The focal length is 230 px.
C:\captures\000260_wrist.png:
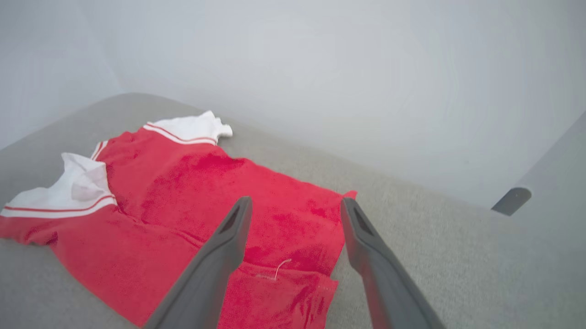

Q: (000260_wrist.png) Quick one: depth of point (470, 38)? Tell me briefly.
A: Point (470, 38) lies at roughly 0.337 meters from the camera.
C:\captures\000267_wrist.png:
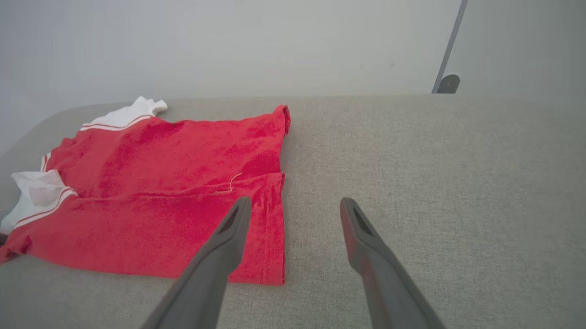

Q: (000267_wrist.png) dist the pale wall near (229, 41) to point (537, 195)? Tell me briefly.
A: The direct distance between the pale wall near (229, 41) and point (537, 195) works out to 0.596 meters.
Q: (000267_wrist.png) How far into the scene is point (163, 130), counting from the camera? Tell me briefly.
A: Measured from the camera, point (163, 130) is 0.346 meters away.
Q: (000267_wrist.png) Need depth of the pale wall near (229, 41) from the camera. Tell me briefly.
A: The pale wall near (229, 41) sits 0.514 meters from the camera.
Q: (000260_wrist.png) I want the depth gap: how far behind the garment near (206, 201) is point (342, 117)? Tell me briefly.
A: Compared with the garment near (206, 201), point (342, 117) is farther from the lens by 0.235 meters.
